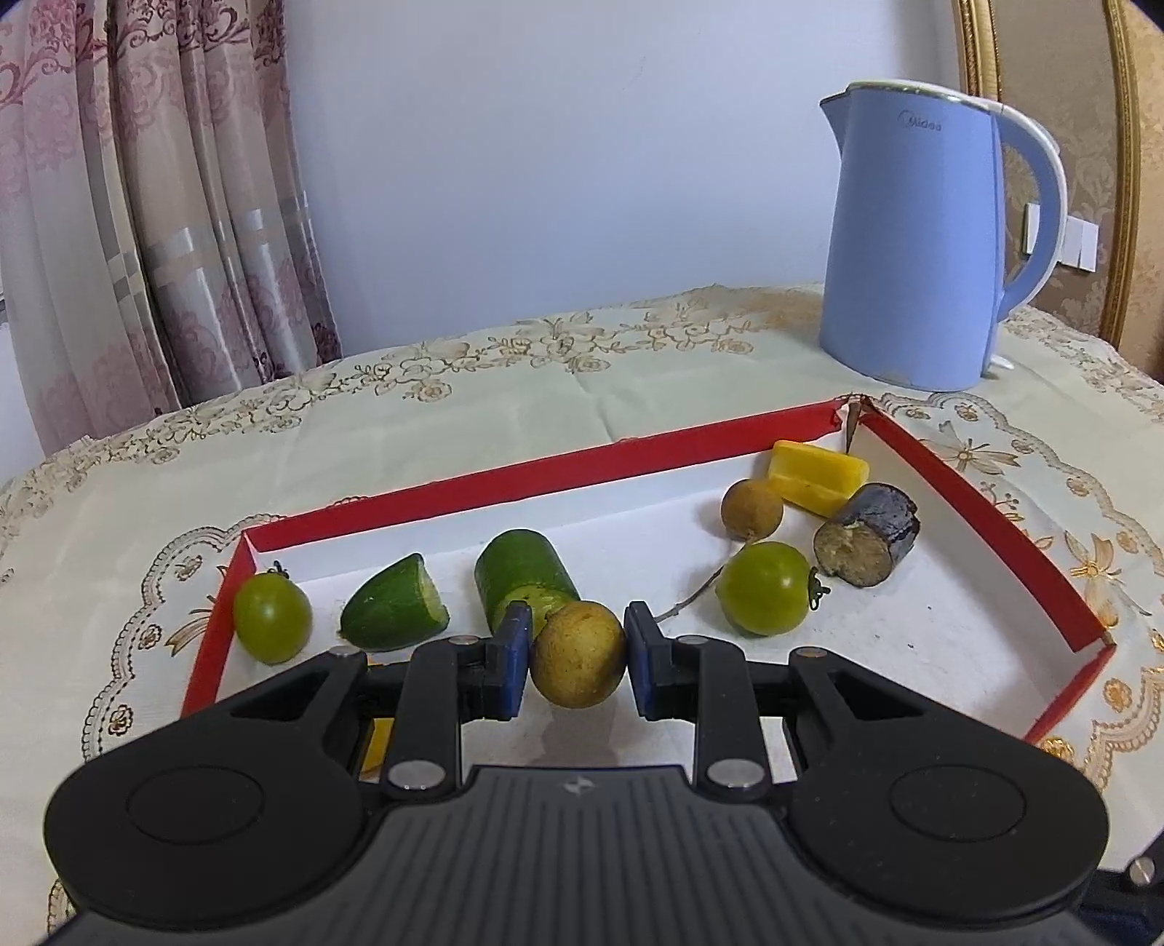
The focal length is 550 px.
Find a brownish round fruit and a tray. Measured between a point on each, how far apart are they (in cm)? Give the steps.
Brownish round fruit: pixel (749, 510), depth ≈ 22.0 cm
Tray: pixel (975, 622), depth ≈ 17.5 cm
Gap in the image plane ≈ 10.2 cm
Depth gap = 22.0 - 17.5 = 4.5 cm
Straight-line distance = √(gap in the image plane² + depth gap²) = √(10.2² + 4.5²) = 11.1 cm
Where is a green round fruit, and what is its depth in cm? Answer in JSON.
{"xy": [273, 609], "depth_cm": 18.4}
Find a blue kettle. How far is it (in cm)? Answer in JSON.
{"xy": [919, 297], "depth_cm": 31.9}
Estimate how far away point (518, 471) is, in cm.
24.1
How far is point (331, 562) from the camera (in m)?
0.232
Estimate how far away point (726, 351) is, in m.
0.410
